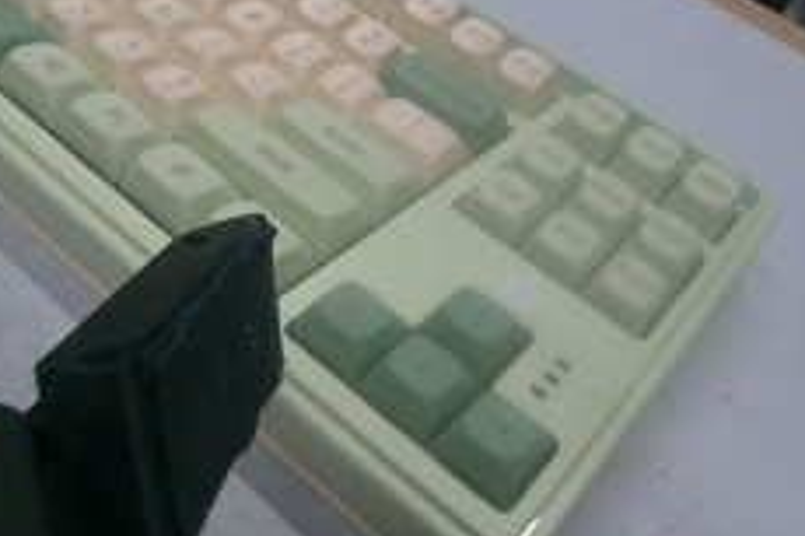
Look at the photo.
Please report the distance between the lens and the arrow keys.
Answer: roughly 14.6 cm
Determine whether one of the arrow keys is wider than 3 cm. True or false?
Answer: false
